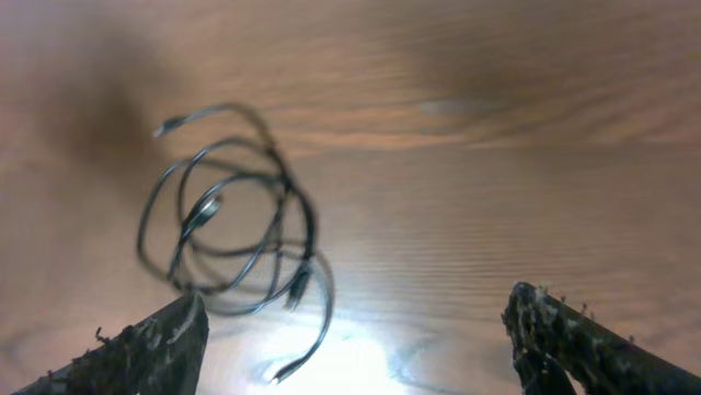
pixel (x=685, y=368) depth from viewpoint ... 0.30 metres.
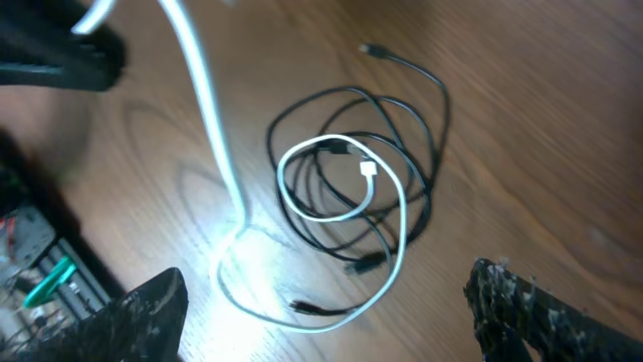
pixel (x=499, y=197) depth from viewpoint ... 0.33 metres.
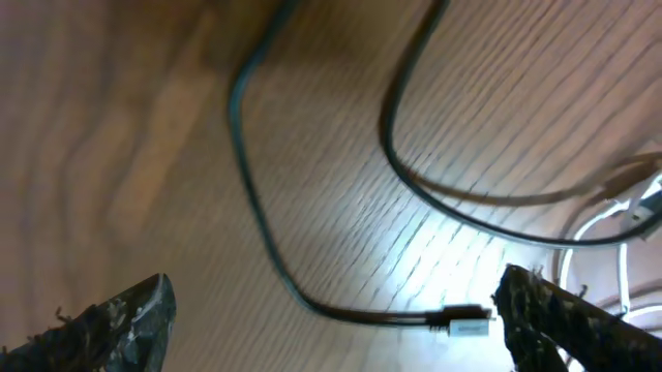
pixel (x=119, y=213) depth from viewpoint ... 0.17 metres.
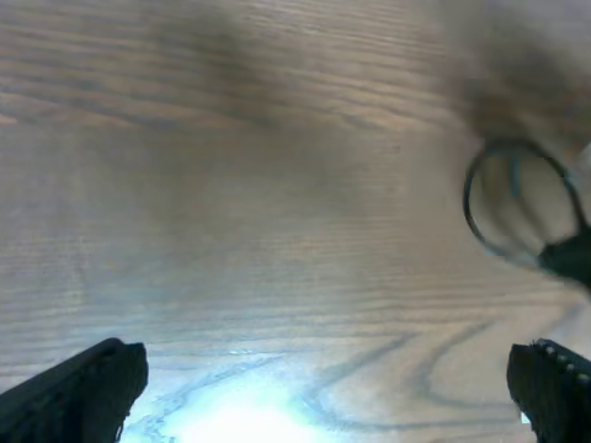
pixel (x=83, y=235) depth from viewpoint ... 0.29 metres.
